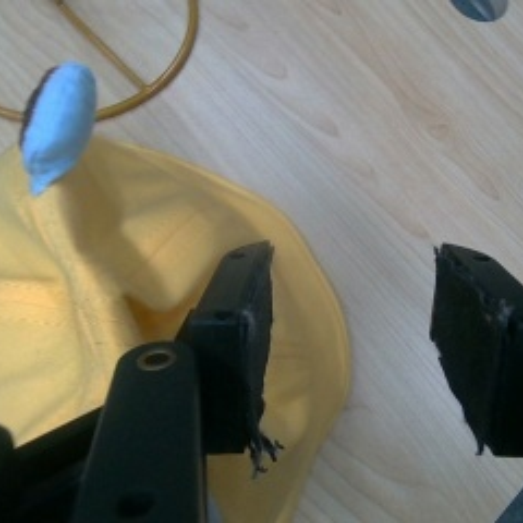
I want a half-size crop that excludes the part of the yellow cloth at column 75, row 266. Which half do I discard, left or right?

left

If the wrist turned the camera toward the blue ear at column 62, row 105, would it be turning left or right?

left

